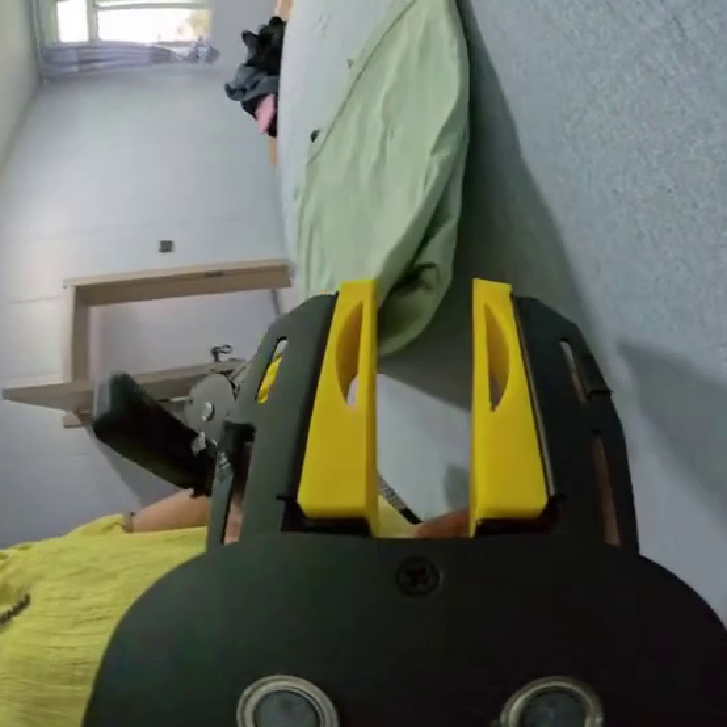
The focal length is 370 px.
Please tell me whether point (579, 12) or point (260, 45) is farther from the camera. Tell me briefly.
Probably point (260, 45).
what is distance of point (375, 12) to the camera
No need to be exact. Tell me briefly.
Somewhere near 14 inches.
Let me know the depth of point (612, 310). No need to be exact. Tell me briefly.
Maybe 7 inches.
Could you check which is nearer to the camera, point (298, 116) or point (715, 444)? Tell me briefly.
Point (715, 444), it seems.
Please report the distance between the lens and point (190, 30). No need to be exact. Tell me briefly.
Approximately 111 inches.
